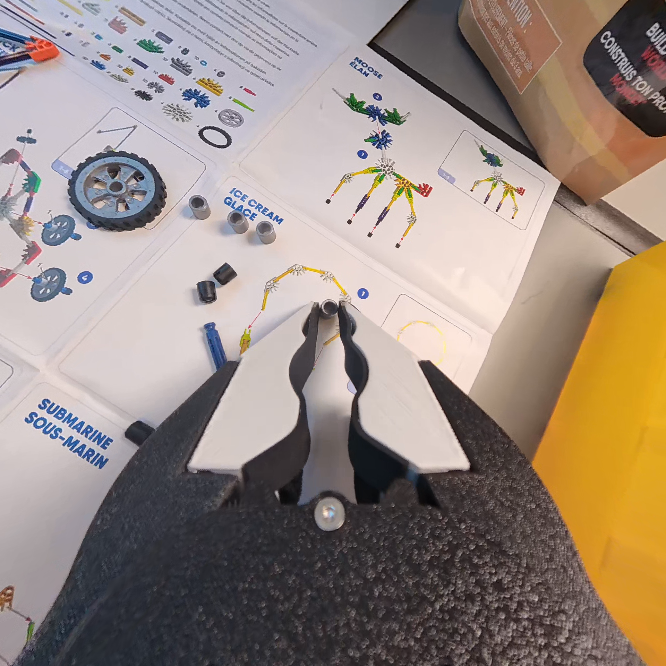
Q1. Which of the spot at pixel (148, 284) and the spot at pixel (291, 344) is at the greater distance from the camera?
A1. the spot at pixel (148, 284)

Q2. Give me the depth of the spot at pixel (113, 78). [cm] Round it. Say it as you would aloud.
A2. seventeen centimetres

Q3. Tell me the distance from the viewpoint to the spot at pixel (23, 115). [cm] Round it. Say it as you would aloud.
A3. sixteen centimetres

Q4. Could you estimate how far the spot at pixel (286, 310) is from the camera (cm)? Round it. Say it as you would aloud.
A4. sixteen centimetres

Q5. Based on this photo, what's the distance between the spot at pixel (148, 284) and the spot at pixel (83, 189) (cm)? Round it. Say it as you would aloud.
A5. six centimetres

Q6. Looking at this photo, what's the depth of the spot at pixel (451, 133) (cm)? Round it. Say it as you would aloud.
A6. twenty centimetres

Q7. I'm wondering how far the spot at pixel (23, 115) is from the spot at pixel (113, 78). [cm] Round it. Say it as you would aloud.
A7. five centimetres

